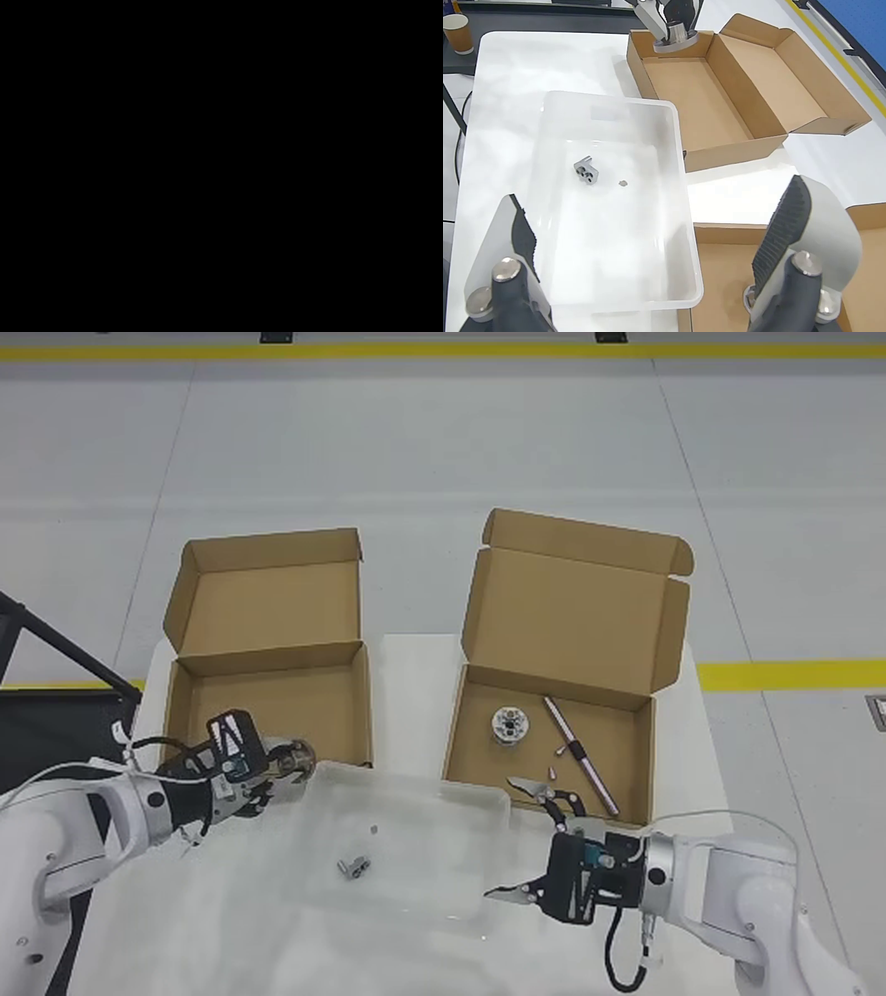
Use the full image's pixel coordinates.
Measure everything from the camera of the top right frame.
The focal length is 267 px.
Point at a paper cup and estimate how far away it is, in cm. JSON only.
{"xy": [454, 33], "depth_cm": 75.0}
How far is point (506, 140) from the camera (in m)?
0.423
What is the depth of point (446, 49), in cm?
79.6
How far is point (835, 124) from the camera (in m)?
0.532
